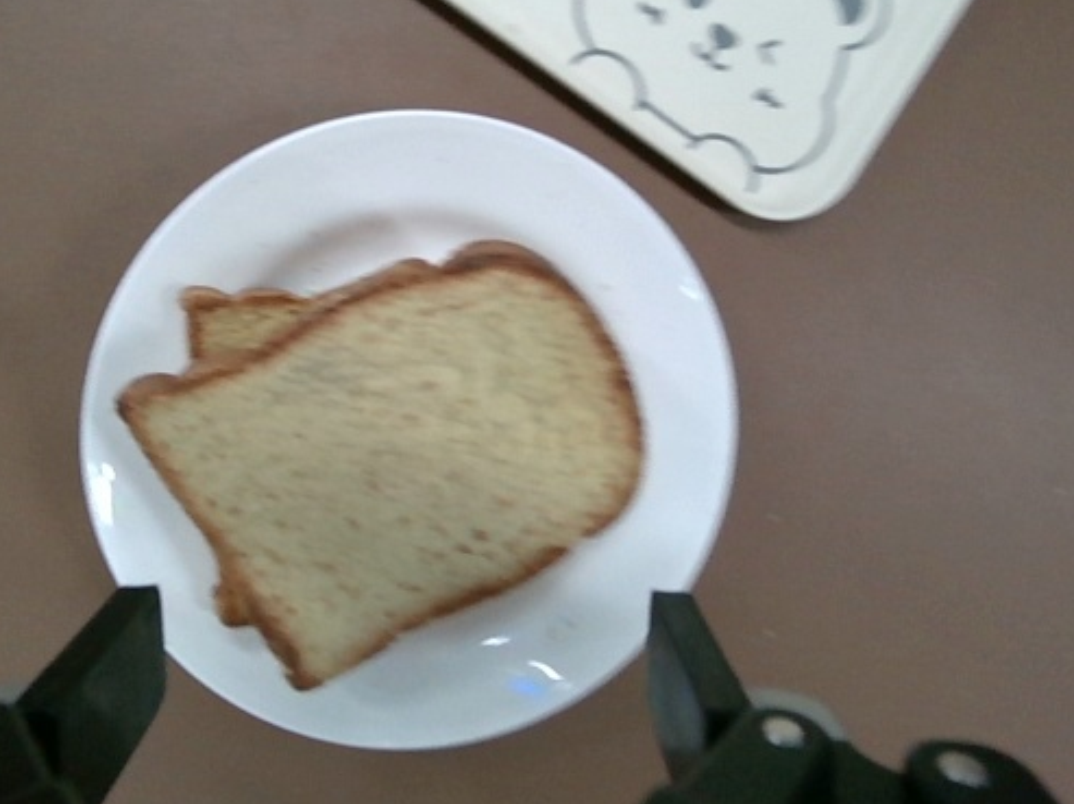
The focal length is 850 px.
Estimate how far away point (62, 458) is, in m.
0.310
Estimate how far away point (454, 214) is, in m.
0.301
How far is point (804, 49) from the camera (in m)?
0.329
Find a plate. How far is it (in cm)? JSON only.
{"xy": [421, 181], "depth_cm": 29.5}
